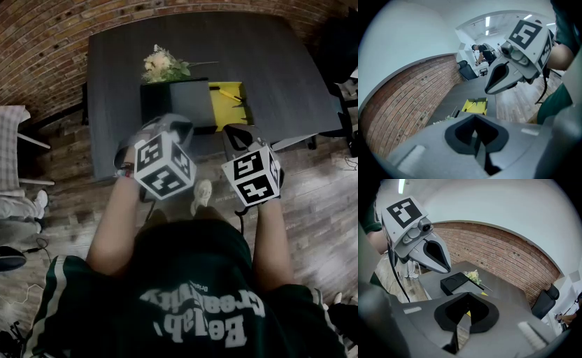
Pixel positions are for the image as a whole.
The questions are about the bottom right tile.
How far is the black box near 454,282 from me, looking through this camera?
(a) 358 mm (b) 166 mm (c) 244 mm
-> a
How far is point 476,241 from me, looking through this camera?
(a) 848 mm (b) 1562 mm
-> a
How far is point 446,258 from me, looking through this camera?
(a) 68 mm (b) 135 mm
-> b
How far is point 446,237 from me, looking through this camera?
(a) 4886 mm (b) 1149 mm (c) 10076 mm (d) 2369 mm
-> b
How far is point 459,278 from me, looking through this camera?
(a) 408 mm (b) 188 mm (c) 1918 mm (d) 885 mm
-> a
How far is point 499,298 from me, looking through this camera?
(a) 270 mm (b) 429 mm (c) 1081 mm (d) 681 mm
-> b
